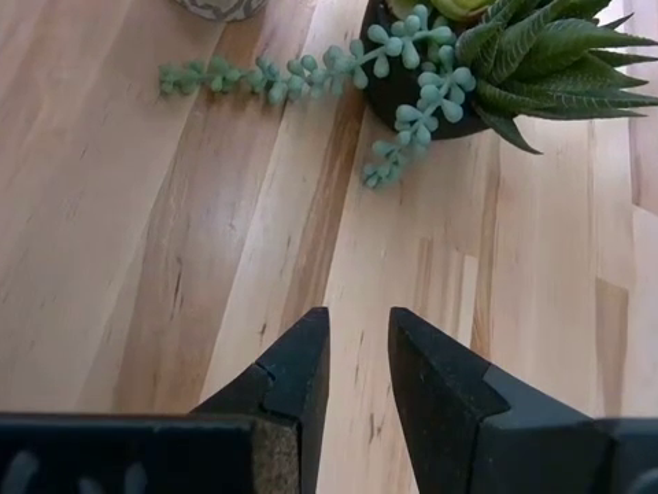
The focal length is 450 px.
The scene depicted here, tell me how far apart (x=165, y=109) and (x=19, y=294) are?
10.3 cm

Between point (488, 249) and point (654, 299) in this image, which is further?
point (654, 299)

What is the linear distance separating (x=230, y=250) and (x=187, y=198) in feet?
0.10

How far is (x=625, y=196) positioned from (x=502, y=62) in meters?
0.21

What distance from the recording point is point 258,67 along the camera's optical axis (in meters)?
0.23

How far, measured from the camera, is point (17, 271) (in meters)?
0.17

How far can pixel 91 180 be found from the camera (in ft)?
0.62

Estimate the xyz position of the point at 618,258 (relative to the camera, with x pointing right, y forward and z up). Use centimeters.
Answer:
(20.1, 30.8, -0.8)

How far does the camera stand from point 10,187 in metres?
0.18

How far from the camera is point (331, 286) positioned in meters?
0.22

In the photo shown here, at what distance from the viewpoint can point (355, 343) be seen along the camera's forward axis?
0.708 ft

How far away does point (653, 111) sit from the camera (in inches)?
14.86

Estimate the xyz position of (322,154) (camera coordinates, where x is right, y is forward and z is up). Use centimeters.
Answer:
(-0.3, 23.8, 4.9)

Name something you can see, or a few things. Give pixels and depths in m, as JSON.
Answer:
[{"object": "wooden bench", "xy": [89, 247], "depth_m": 0.182}]

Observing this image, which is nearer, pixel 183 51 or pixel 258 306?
pixel 258 306

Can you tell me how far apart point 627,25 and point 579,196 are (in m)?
0.21

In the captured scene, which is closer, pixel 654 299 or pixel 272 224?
pixel 272 224

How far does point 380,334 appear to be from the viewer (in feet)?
0.73
